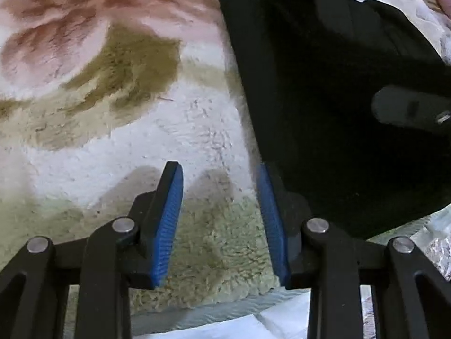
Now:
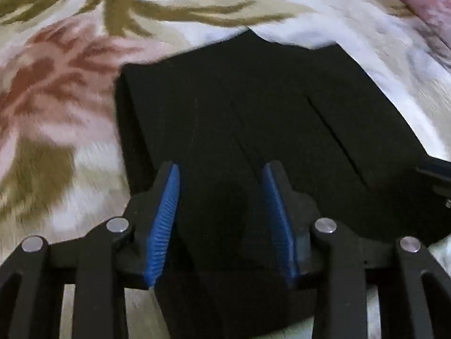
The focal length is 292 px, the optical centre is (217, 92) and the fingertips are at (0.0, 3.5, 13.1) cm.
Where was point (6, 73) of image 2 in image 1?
out of view
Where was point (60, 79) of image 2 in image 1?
out of view
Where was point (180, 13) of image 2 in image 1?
out of view
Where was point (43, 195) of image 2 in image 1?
[145, 83]
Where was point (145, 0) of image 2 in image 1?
out of view
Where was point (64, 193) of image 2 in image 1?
[168, 84]
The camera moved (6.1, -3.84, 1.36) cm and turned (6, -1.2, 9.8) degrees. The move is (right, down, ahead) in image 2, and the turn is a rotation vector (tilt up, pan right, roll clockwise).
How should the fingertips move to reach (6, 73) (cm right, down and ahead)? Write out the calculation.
Match in image 1: out of view, so can't triangulate
Depth ~ 18.9 cm
Right of the camera ~ -16.9 cm
Down from the camera ~ -1.6 cm
From the fingertips = (right, down, depth) - fingertips = (-16.9, -1.6, 18.9) - (0.0, 3.5, 13.1) = (-16.9, -5.1, 5.8) cm
Would the fingertips close on that exact spot? no
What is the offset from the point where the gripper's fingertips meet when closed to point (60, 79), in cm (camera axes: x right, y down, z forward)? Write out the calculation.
Match in image 1: out of view, so can't triangulate
Depth ~ 18.3 cm
Right of the camera ~ -11.0 cm
Down from the camera ~ -0.9 cm
From the fingertips = (right, down, depth) - fingertips = (-11.0, -0.9, 18.3) - (0.0, 3.5, 13.1) = (-11.0, -4.4, 5.2) cm
Would the fingertips close on that exact spot? no
